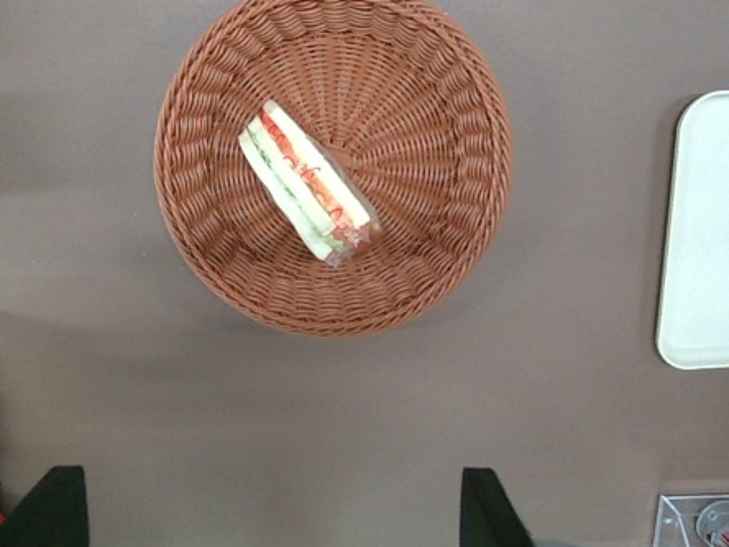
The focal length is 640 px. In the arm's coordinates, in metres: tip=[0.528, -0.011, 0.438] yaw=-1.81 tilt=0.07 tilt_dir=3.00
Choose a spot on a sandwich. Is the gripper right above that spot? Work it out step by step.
Sandwich: at (309, 181)
Where the gripper would land: (303, 244)
Offset right in the image ≈ 0.005 m
Offset up in the image ≈ 0.043 m
Image right, in the arm's axes = (cos(yaw), sin(yaw)) = (cos(-1.81), sin(-1.81)) = (-0.237, -0.972)
Image up, in the arm's axes = (-sin(yaw), cos(yaw)) = (0.972, -0.237)
Move = offset right × image right + offset up × image up = 0.005 × (-0.237, -0.972) + 0.043 × (0.972, -0.237) = (0.041, -0.015) m
Target = tip + move = (0.528, -0.011) + (0.041, -0.015) = (0.569, -0.026) m
Length of the move = √(0.041² + (-0.015)²) = 0.044 m
Lined up (within 0.02 m)? 0.044 ≥ 0.02, so no
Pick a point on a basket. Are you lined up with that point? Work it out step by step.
Basket: at (437, 84)
Where the gripper would land: (303, 244)
Offset right in the image ≈ 0.114 m
Offset up in the image ≈ 0.117 m
Image right, in the arm's axes = (cos(yaw), sin(yaw)) = (cos(-1.81), sin(-1.81)) = (-0.237, -0.972)
Image up, in the arm's axes = (-sin(yaw), cos(yaw)) = (0.972, -0.237)
Move = offset right × image right + offset up × image up = 0.114 × (-0.237, -0.972) + 0.117 × (0.972, -0.237) = (0.087, -0.139) m
Target = tip + move = (0.528, -0.011) + (0.087, -0.139) = (0.615, -0.150) m
Length of the move = √(0.087² + (-0.139)²) = 0.164 m
Lined up (within 0.02 m)? 0.164 ≥ 0.02, so no
